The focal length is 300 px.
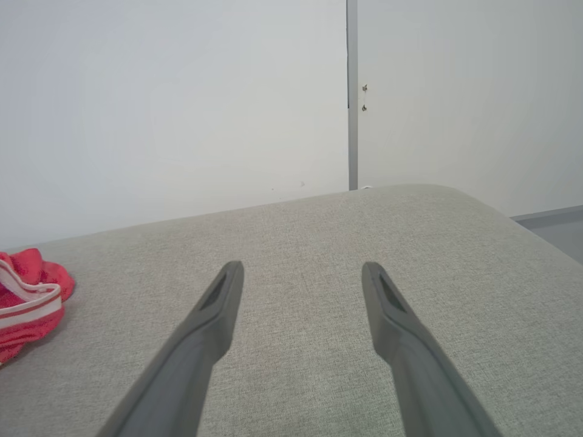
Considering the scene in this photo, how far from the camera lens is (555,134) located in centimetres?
72.1

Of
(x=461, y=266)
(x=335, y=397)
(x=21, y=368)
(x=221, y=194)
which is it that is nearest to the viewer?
(x=335, y=397)

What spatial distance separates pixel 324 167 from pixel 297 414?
50.0cm

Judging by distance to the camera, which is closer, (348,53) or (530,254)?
(530,254)

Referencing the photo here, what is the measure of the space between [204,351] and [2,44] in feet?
2.050

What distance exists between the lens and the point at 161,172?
56.9 cm

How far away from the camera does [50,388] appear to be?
0.204 m

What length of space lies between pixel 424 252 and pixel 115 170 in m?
0.536

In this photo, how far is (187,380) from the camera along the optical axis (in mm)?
70

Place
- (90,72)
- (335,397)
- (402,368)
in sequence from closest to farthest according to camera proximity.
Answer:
(402,368) < (335,397) < (90,72)

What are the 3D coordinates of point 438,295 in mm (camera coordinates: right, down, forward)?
(122, 64, 246)

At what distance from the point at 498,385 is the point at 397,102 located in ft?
1.892

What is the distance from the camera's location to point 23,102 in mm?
479

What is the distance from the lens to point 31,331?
0.223 meters

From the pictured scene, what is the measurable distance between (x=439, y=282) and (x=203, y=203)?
47.6cm

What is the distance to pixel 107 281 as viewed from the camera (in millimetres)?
298

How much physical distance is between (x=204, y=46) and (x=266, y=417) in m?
0.519

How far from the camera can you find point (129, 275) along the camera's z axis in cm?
30.5

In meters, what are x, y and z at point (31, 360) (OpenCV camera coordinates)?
(-0.198, 0.108, 0.225)

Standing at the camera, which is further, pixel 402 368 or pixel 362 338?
pixel 362 338

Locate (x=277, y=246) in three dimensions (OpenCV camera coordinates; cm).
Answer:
(-1.5, 3.0, 32.4)

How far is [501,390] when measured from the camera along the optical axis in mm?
175
